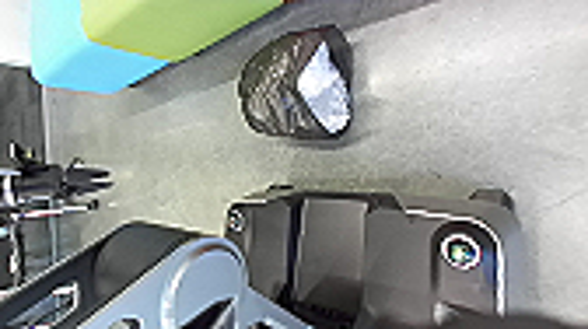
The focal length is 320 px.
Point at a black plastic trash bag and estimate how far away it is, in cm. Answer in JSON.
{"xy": [295, 82], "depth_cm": 79.5}
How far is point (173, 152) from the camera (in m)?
1.534
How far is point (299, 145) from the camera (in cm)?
106.1
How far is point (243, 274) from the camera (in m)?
0.386
